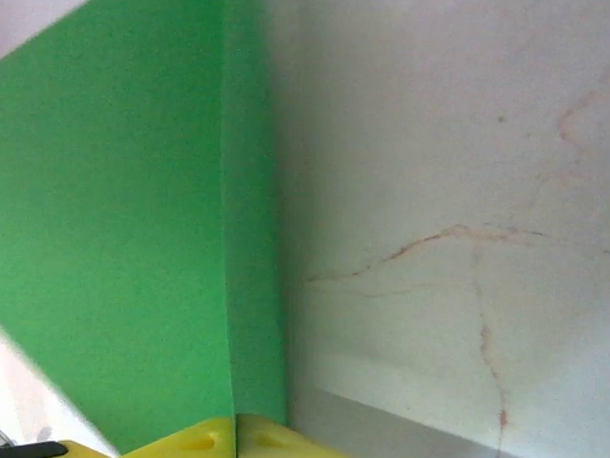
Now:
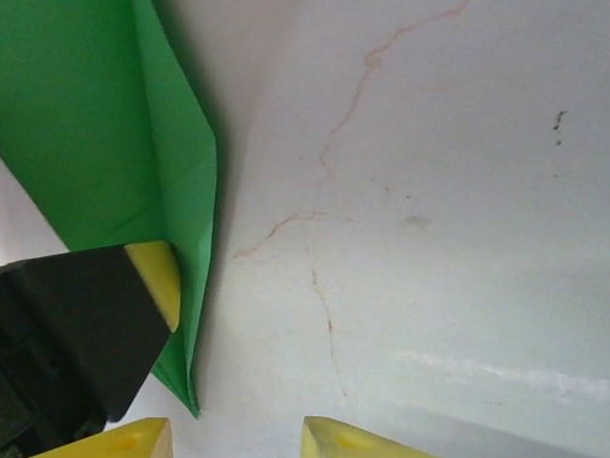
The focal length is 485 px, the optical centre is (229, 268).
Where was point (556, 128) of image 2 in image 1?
out of view
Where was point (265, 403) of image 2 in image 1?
out of view
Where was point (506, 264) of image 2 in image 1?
out of view
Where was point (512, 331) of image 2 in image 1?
out of view
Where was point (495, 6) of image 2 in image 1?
out of view
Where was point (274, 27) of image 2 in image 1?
out of view
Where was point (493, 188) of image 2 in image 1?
out of view
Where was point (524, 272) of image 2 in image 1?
out of view
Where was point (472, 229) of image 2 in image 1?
out of view
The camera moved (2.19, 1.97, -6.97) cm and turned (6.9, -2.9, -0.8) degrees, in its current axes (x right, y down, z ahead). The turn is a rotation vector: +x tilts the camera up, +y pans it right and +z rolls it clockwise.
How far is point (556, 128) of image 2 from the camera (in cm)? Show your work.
In image 1: out of view, so can't triangulate
Depth by eye ≈ 9.1 cm
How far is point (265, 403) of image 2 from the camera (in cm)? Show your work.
In image 1: out of view, so can't triangulate
Depth by eye ≈ 18.7 cm
